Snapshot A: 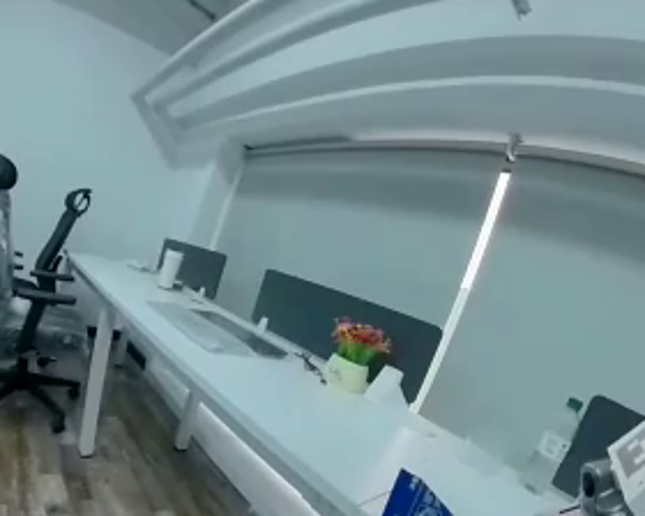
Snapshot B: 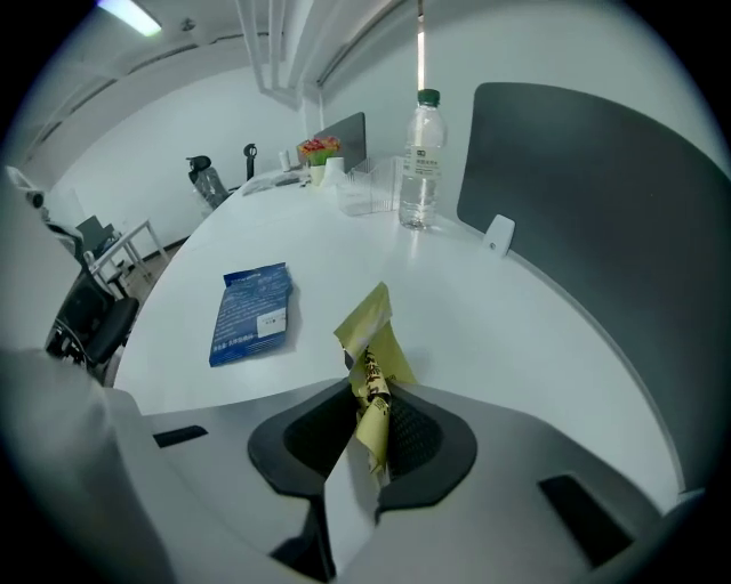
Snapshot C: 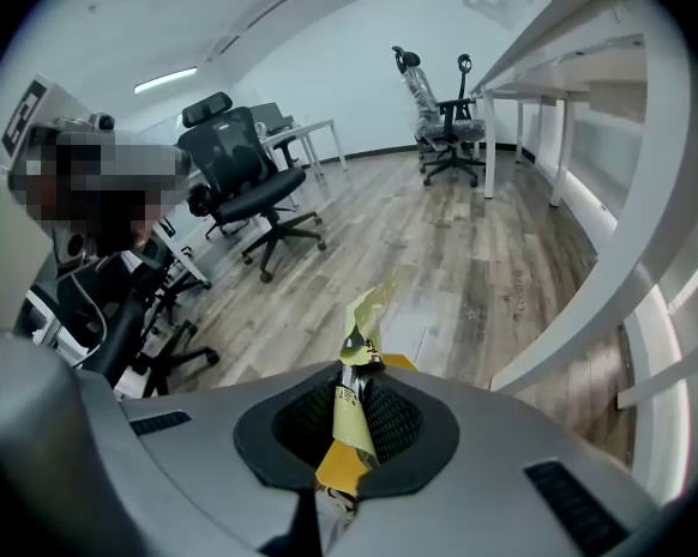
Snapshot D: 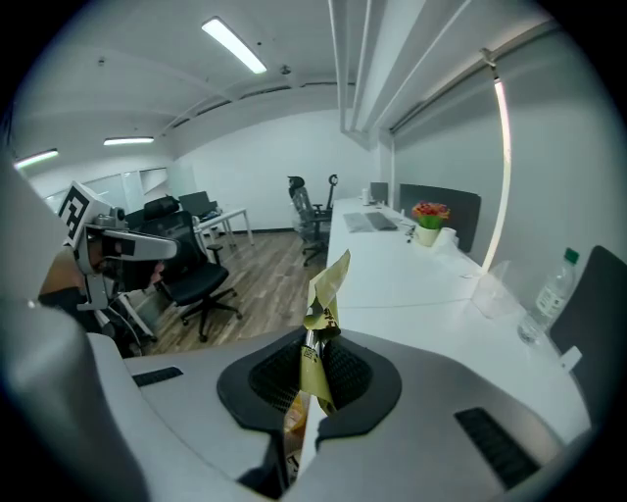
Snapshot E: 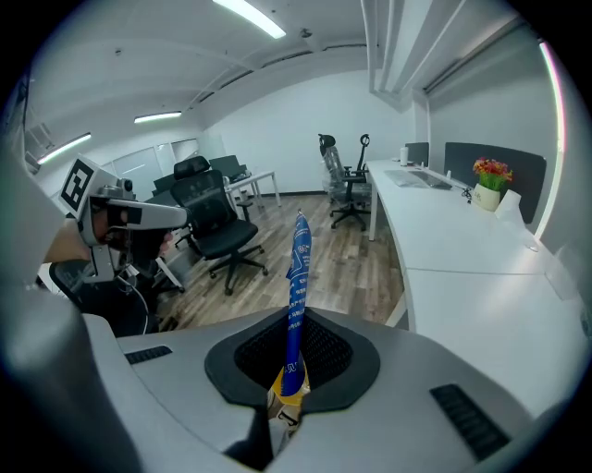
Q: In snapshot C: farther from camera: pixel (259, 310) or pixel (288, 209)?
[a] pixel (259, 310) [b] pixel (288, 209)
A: b
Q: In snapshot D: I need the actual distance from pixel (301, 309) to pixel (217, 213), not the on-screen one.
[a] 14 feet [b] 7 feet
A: b
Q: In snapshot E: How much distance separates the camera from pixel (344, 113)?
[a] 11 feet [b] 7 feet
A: b
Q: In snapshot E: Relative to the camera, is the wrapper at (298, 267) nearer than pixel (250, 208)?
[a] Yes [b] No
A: a
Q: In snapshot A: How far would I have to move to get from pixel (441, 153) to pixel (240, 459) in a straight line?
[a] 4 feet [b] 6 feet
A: b
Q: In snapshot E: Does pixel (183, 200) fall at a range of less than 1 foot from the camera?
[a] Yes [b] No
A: b
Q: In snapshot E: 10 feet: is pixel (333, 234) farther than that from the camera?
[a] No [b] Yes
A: a
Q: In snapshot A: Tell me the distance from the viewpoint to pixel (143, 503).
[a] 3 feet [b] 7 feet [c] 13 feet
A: a
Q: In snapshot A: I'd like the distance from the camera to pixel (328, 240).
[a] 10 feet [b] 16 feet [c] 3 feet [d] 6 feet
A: d
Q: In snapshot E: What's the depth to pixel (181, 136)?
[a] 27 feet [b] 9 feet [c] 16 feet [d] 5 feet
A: b
